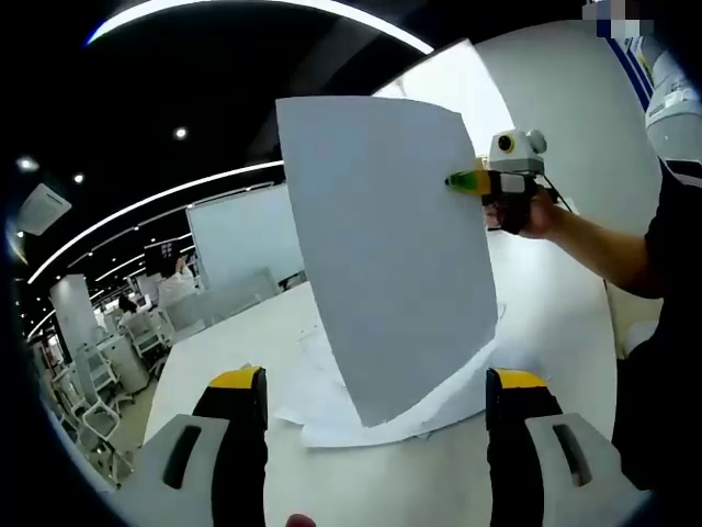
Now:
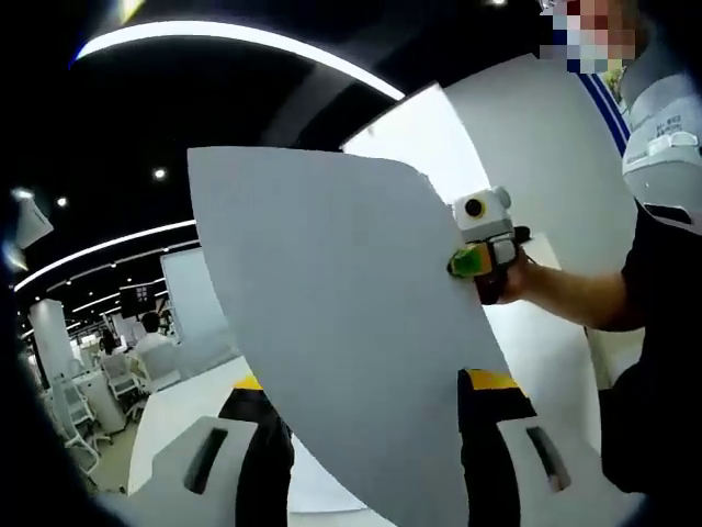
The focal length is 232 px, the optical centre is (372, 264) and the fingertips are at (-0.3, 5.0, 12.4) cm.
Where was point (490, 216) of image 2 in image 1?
[518, 153]
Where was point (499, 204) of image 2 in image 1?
[528, 145]
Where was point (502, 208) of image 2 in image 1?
[531, 150]
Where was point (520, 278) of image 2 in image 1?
[544, 218]
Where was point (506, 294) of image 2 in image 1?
[528, 229]
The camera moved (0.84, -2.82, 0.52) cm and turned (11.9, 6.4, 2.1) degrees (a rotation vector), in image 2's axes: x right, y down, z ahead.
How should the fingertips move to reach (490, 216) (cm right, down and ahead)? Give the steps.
Match in image 1: (518, 153)
Lens distortion: too large to triangulate
Estimated depth ≈ 26.0 cm
Right of the camera ≈ 14.9 cm
Down from the camera ≈ -5.9 cm
From the fingertips = (right, down, depth) - fingertips = (14.9, -5.9, 26.0) - (-0.3, 5.0, 12.4) = (15.2, -10.9, 13.6) cm
Between the fingers? no
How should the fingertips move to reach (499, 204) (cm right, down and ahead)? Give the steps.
Match in image 1: (528, 145)
Lens distortion: too large to triangulate
Estimated depth ≈ 25.9 cm
Right of the camera ≈ 16.3 cm
Down from the camera ≈ -7.6 cm
From the fingertips = (right, down, depth) - fingertips = (16.3, -7.6, 25.9) - (-0.3, 5.0, 12.4) = (16.6, -12.6, 13.5) cm
Between the fingers? no
